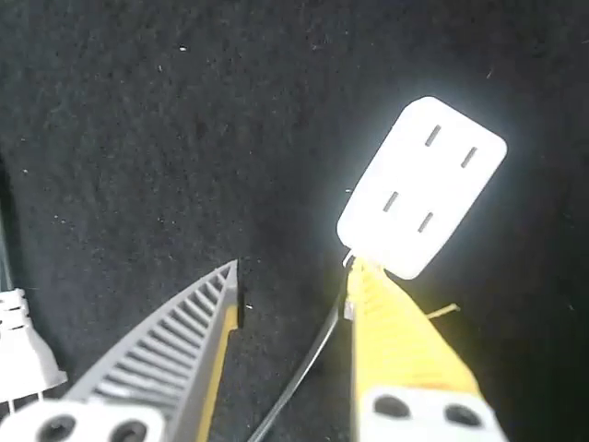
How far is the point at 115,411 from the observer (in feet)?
0.232

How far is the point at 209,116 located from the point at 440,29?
3.27 inches

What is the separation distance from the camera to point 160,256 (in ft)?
0.497

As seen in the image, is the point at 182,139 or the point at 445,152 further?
the point at 182,139

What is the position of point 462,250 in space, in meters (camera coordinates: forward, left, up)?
(0.144, -0.056, -0.010)

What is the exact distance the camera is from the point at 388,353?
8.9cm

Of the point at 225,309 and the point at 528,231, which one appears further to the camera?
the point at 528,231

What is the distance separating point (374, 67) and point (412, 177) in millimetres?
43

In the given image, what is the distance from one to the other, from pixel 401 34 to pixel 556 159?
0.065 m

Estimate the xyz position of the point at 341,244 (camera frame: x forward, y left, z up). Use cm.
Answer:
(14.6, -1.6, -0.8)

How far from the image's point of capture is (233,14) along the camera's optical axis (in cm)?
14.5

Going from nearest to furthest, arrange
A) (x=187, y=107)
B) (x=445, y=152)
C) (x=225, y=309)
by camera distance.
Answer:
(x=225, y=309) < (x=445, y=152) < (x=187, y=107)

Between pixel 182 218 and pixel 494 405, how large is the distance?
12.5 centimetres

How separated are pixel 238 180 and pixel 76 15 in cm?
8.4

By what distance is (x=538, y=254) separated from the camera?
0.142 metres

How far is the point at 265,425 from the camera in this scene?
15.2 centimetres

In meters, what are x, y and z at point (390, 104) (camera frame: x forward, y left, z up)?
(0.143, -0.032, 0.039)

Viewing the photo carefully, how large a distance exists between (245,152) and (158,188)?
34 mm

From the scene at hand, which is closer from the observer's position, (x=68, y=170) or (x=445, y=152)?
(x=445, y=152)

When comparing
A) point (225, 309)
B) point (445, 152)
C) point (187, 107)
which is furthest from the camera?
point (187, 107)

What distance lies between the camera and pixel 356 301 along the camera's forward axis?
0.353 ft

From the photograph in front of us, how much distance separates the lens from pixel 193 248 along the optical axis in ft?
0.494

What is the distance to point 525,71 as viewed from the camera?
0.456ft
